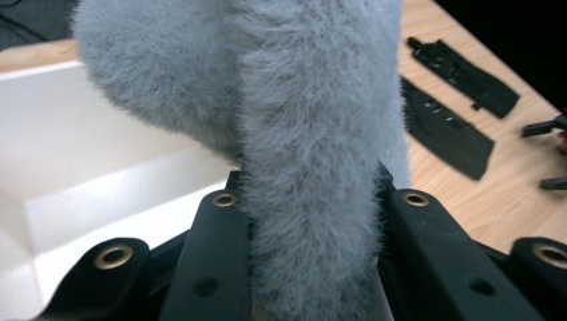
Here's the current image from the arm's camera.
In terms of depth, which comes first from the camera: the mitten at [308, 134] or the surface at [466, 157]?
The mitten at [308, 134].
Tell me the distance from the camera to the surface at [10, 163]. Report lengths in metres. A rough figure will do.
0.25 metres.
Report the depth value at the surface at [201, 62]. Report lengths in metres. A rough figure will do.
0.09 metres.
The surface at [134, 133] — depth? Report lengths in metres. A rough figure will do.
0.29 metres.
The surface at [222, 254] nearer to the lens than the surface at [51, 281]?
Yep.
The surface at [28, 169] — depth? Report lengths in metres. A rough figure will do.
0.26 metres.
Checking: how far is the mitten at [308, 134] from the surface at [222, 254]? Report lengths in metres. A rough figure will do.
0.03 metres.
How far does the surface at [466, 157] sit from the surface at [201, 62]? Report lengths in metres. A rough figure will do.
0.45 metres.
